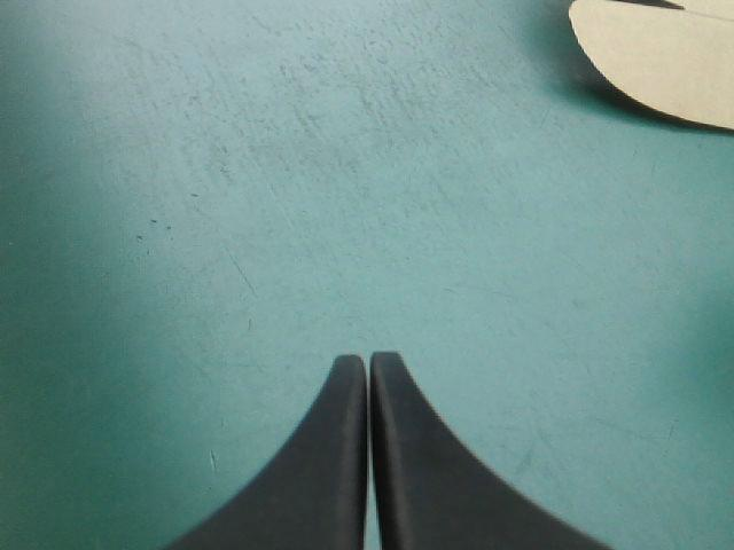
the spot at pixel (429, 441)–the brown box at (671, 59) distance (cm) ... 46
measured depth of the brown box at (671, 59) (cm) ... 44
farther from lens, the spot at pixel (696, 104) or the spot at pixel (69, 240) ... spot at pixel (696, 104)
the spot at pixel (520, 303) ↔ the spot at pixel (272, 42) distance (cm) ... 29
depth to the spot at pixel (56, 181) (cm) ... 36
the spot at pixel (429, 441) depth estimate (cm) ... 8
